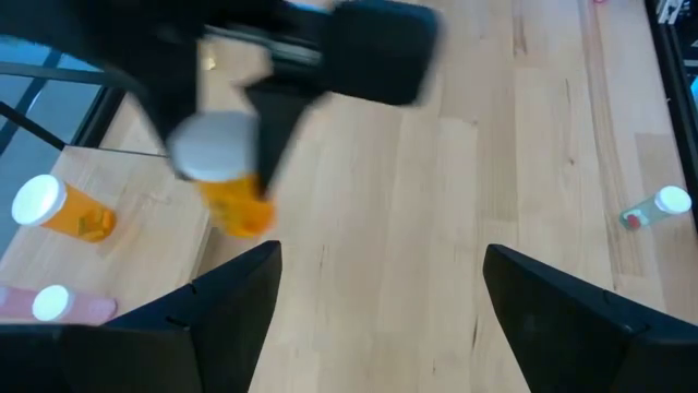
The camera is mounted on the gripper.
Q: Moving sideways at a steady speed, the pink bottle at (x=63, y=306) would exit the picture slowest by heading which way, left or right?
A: Right.
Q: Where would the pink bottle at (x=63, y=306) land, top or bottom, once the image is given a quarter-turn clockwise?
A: Top.
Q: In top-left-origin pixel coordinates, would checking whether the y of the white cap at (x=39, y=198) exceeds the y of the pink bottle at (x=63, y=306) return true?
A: No.
